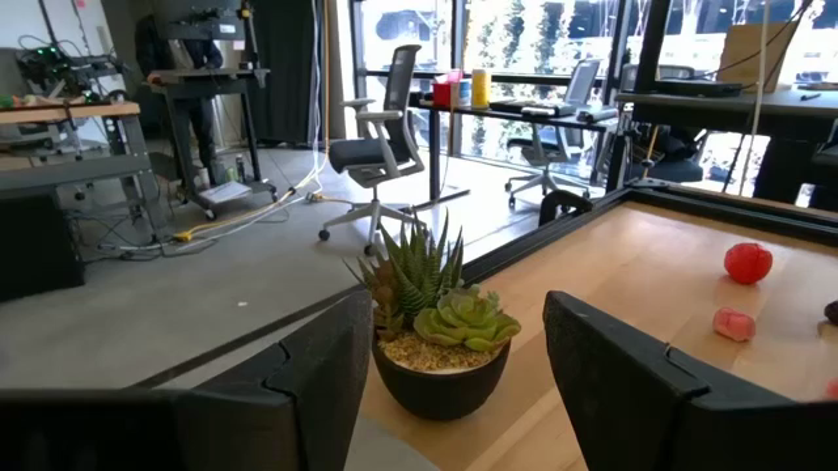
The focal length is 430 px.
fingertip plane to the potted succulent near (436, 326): 16.8 cm
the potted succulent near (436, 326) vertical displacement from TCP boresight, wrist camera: down 10.7 cm
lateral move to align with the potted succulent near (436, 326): left 0.1 cm
